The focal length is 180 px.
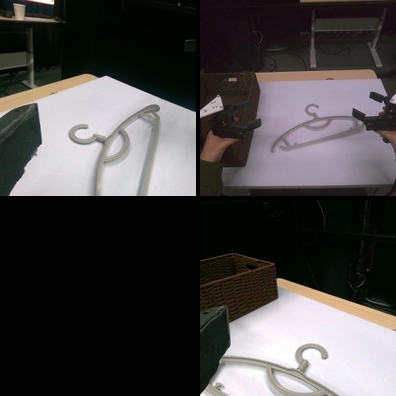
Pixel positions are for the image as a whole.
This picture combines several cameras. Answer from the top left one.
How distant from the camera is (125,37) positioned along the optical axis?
1.221 meters

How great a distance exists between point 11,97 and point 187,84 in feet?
2.873

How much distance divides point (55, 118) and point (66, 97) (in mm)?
109

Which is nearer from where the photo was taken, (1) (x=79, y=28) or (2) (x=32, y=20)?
(2) (x=32, y=20)

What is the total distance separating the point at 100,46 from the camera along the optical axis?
56.21 inches

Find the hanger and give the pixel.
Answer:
(126,141)

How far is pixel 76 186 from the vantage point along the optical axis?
0.965 ft

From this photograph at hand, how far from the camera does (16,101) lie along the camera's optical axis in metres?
0.526

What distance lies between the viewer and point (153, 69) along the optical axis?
3.603ft

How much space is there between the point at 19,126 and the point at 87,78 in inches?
27.04

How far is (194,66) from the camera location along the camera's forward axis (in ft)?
3.031

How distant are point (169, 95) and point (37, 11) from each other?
75.71 inches

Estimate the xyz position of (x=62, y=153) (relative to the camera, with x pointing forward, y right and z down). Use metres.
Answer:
(0.352, -0.069, 0.109)

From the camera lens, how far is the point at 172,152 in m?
0.392

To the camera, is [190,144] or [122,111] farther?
[122,111]

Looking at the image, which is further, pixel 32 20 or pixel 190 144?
pixel 32 20

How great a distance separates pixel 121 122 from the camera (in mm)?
473

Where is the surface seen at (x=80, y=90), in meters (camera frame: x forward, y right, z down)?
(0.597, -0.057, -0.023)
